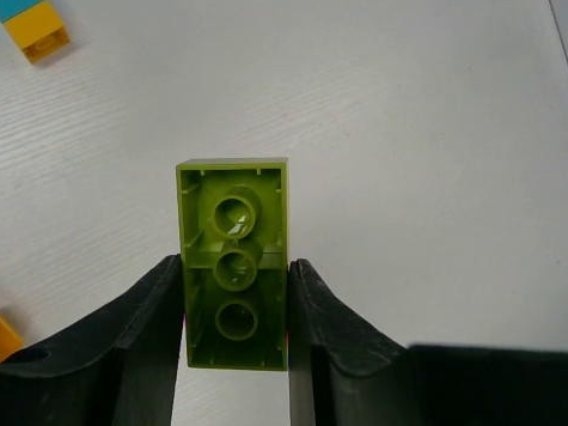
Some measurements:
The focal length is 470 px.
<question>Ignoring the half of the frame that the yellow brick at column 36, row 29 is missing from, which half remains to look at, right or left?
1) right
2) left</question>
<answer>2) left</answer>
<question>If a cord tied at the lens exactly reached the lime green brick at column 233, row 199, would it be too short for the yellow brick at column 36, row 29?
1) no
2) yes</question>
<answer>2) yes</answer>
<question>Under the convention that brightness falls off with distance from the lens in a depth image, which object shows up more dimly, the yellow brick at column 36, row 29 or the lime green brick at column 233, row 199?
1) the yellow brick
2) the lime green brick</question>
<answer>1) the yellow brick</answer>
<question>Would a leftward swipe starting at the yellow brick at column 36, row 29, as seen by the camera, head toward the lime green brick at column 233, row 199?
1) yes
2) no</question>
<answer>2) no</answer>
